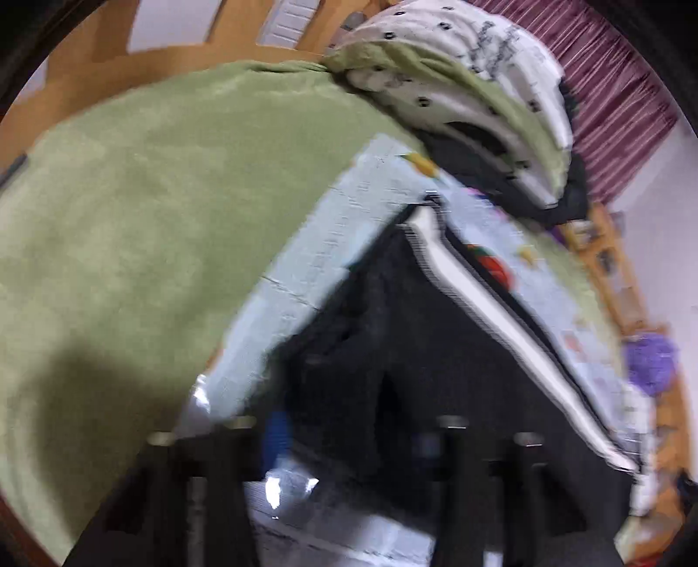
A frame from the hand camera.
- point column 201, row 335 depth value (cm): 10.4
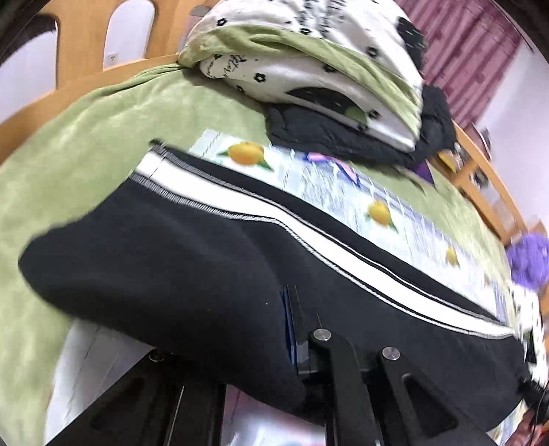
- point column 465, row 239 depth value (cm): 54.7
